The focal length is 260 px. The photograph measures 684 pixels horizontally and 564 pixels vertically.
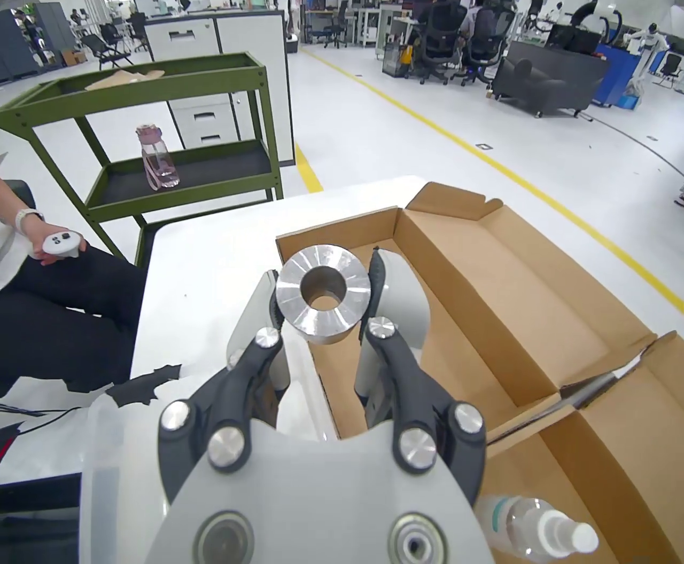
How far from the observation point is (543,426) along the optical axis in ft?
0.688

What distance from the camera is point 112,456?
208mm

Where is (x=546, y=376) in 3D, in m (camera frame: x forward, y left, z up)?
(0.238, -0.209, -0.104)

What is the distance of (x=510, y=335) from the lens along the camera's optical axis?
0.885 ft

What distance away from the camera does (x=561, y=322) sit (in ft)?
1.055

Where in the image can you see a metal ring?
(323, 299)

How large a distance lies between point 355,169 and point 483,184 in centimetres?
82.9

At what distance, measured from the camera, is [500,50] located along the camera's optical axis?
2.687 metres

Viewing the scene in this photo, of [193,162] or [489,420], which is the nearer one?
[489,420]

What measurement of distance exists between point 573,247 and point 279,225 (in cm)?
147.1

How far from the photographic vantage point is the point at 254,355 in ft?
0.268

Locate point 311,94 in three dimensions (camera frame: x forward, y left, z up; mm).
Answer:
(2840, 256, 2008)

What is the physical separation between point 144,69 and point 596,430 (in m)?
1.336

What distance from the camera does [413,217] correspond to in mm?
401

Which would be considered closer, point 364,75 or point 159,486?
point 159,486

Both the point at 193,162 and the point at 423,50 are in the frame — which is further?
the point at 423,50

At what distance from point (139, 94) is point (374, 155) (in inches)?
59.87

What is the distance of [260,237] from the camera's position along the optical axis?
0.480m
